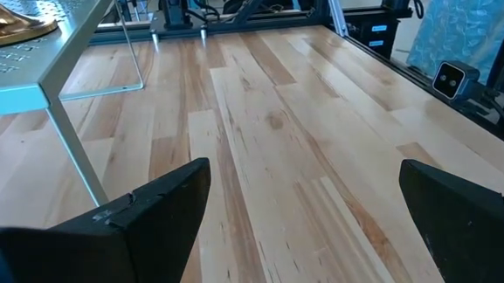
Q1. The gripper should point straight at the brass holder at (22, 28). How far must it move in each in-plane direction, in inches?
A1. Left by 6.7 inches, then up by 2.1 inches.

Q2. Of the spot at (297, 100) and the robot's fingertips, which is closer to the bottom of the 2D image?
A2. The robot's fingertips.

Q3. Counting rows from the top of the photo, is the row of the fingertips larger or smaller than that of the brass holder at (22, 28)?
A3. Larger.

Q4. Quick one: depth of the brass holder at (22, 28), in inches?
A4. 6.8 inches.

